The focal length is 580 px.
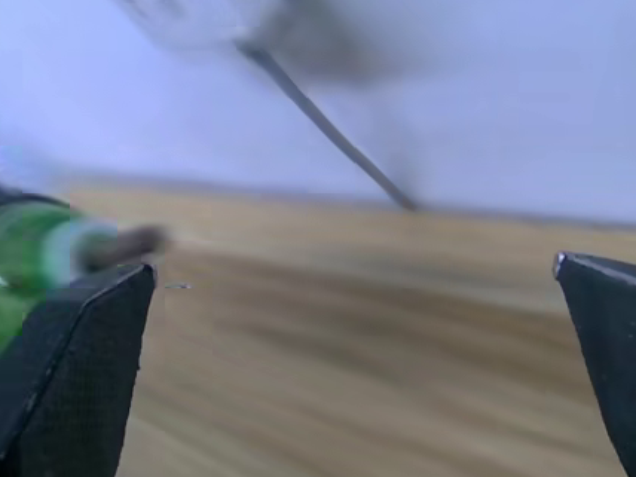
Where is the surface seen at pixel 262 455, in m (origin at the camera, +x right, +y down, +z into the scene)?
(-0.035, 0.138, 0.373)

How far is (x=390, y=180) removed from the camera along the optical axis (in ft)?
1.26

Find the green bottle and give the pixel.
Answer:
[3, 269]

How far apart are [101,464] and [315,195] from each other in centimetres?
38.4

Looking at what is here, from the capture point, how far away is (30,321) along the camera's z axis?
7.4 centimetres

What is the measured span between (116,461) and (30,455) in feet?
0.09

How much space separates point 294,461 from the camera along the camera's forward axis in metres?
0.36

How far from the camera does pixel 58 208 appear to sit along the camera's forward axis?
218 millimetres

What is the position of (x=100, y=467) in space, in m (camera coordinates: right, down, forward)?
(-0.029, 0.030, 0.078)

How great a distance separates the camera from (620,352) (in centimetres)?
8.5

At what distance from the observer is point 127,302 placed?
9.0cm

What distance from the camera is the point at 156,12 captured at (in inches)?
9.97

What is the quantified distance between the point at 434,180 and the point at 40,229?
23.5 centimetres

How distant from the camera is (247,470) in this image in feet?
1.22
